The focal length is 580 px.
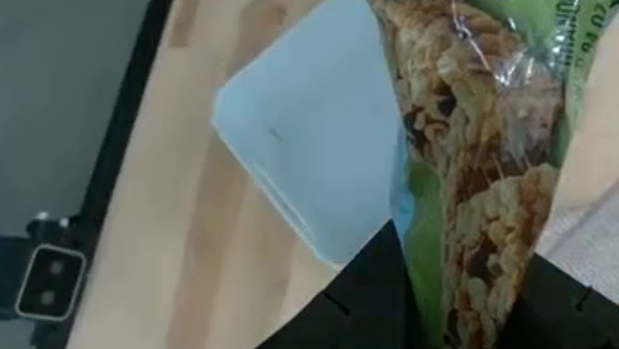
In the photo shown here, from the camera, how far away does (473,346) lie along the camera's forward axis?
0.240ft

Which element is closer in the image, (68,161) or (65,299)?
(65,299)

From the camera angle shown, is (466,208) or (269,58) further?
(269,58)

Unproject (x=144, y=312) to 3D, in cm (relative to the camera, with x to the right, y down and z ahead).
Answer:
(-10.5, 8.9, 40.0)

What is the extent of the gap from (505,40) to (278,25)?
387mm

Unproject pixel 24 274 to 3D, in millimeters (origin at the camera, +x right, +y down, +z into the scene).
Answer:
(-165, 58, 371)

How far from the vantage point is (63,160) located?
58.44 inches

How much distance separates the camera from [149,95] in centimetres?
45.2

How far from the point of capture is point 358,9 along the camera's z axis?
14.17 inches

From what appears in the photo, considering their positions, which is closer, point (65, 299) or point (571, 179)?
point (571, 179)

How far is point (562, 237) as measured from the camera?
0.33 m

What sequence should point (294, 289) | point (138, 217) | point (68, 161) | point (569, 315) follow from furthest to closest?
point (68, 161) → point (138, 217) → point (294, 289) → point (569, 315)

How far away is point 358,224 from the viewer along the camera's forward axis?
375 millimetres

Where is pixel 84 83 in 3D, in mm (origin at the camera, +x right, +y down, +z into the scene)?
(-553, -232, 1544)

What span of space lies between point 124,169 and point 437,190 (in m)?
0.39

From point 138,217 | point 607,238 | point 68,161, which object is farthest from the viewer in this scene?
point 68,161

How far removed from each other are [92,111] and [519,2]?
1.55m

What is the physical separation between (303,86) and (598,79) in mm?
196

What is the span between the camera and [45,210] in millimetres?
1453

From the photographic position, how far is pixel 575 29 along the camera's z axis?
2.72 inches

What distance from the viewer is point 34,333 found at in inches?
16.22

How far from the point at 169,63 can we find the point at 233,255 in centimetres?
15.9

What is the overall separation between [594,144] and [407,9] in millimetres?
323
